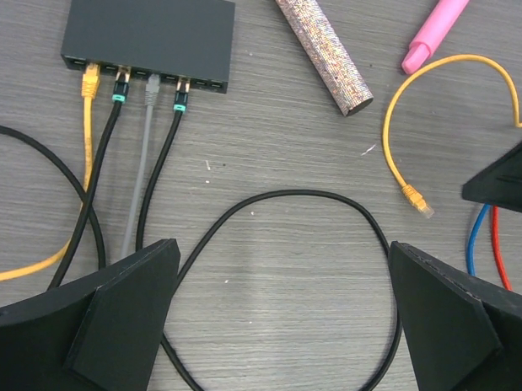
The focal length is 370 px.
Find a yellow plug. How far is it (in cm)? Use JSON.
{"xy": [414, 197], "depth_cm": 41.3}
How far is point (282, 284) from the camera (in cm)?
36.8
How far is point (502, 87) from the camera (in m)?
0.51
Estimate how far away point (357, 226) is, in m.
0.40
